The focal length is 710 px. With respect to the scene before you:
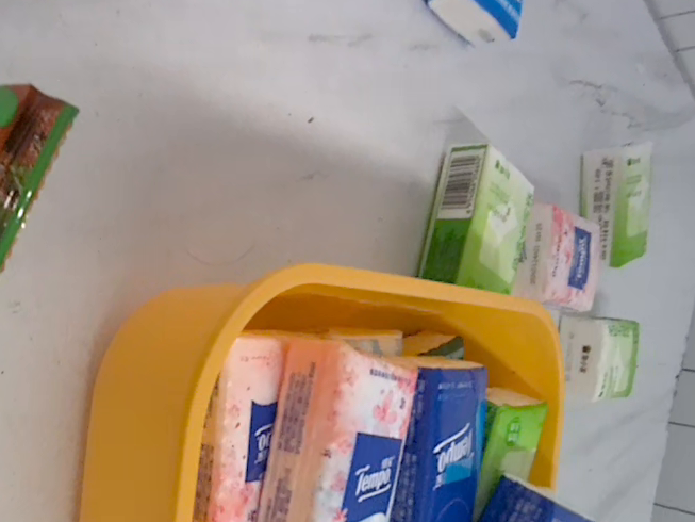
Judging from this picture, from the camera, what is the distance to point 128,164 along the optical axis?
237 mm

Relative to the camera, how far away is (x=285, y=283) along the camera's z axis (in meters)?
0.205

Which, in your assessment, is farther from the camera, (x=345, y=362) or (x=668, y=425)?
(x=668, y=425)

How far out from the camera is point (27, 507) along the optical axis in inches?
8.15

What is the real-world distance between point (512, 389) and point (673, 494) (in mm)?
524

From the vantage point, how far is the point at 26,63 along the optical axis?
0.669 feet

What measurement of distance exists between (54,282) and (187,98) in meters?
0.083

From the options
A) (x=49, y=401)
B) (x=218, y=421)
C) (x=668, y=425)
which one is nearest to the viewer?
(x=49, y=401)

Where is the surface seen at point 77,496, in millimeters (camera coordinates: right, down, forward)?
(-90, 75, 223)

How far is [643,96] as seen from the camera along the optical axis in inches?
25.62

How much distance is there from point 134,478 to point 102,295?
65mm

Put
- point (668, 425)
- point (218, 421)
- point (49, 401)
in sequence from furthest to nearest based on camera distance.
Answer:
1. point (668, 425)
2. point (218, 421)
3. point (49, 401)

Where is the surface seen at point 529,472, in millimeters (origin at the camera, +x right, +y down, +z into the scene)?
(78, 93, 364)

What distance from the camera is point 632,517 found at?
0.721 m

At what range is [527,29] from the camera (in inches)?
18.83

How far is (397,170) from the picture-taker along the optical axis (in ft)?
1.225

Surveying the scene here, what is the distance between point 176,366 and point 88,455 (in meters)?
0.055

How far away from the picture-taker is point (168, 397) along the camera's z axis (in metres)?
0.187

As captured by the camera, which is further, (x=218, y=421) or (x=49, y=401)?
(x=218, y=421)

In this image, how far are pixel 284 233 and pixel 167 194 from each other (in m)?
0.066

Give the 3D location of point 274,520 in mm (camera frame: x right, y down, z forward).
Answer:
(-25, 83, 243)

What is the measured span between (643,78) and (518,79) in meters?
0.213
